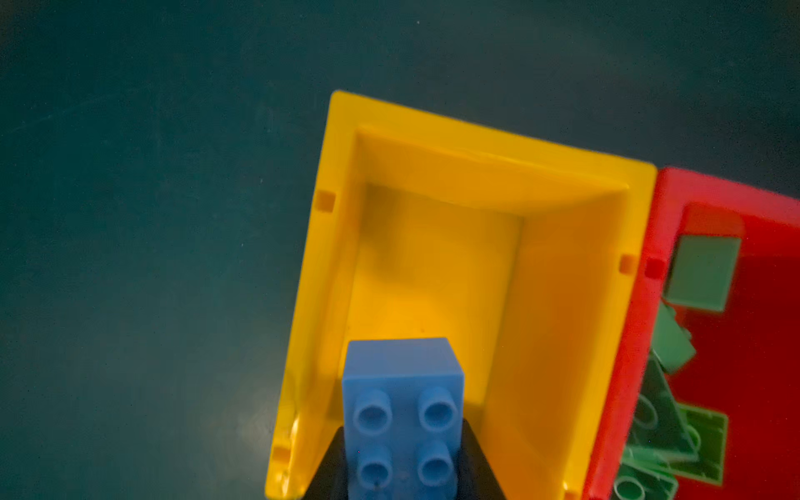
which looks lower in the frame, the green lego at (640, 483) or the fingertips the green lego at (640, 483)
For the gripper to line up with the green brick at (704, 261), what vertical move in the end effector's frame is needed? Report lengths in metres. up 0.03 metres
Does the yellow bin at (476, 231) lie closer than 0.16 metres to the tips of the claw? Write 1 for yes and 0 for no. 1
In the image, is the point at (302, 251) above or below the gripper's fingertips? above
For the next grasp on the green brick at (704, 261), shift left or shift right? right
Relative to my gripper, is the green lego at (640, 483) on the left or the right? right
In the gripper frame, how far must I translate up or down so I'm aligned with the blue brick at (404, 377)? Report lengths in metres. up 0.03 metres
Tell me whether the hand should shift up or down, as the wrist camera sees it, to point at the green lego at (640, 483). down
